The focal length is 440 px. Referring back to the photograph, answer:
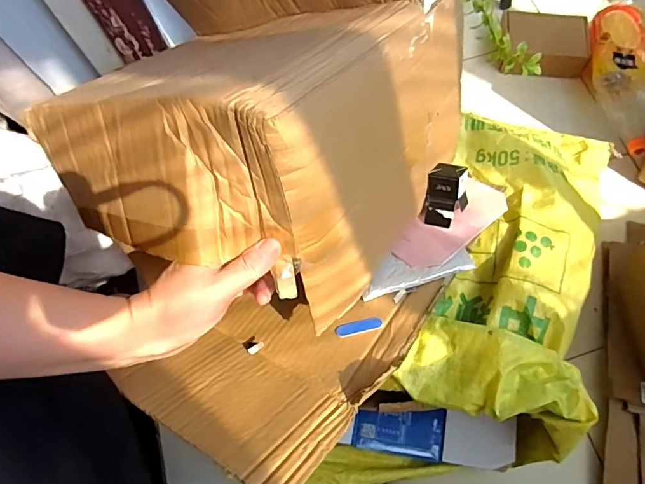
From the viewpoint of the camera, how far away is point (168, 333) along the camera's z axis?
12.14 inches

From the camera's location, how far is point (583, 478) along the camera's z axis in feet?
1.847

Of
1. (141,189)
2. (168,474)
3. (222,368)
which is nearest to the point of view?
(141,189)

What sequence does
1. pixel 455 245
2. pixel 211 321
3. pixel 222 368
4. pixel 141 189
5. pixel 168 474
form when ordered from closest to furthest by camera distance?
pixel 211 321 < pixel 141 189 < pixel 222 368 < pixel 455 245 < pixel 168 474

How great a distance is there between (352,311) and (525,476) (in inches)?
14.52

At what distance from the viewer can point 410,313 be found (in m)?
0.452

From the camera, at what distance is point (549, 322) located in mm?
474

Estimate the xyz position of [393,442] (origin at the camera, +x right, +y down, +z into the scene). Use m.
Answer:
(0.092, 0.262, 0.555)

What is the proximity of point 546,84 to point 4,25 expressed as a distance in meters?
0.885

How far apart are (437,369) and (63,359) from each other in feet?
1.120

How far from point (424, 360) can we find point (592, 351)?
13.90 inches

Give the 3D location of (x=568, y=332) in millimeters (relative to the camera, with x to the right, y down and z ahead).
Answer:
(281, 103, 474)

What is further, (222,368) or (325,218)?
(222,368)

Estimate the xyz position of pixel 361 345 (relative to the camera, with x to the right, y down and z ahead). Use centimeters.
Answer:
(4.0, 10.5, 44.0)

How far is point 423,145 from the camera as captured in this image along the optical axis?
461 millimetres

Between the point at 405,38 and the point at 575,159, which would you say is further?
the point at 575,159

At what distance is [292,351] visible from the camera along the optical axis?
0.452 m

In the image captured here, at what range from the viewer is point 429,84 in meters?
0.437

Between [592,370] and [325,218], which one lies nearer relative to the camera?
[325,218]

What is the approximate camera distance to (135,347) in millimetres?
307

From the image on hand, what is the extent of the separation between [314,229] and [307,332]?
0.163 metres

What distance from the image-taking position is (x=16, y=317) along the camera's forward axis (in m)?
0.278

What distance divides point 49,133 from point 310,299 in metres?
0.275
